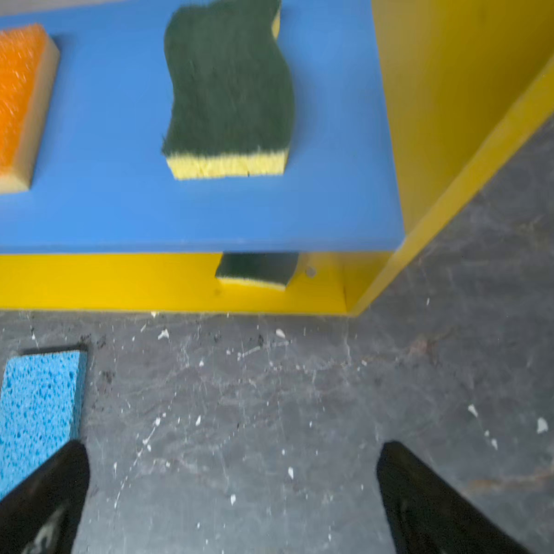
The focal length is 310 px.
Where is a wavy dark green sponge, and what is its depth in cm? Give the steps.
Position in the image: (231, 128)
Endpoints: (173, 89), (292, 89)
Span in the image = 292 - 173 = 119 px
Real span ≈ 6.5 cm
Depth = focal length · real span / span in the image = 310 · 6.5 / 119 = 16.9 cm
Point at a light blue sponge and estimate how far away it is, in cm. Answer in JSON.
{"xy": [43, 385], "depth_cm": 28.7}
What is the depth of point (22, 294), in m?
0.324
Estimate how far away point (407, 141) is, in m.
0.148
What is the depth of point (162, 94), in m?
0.205
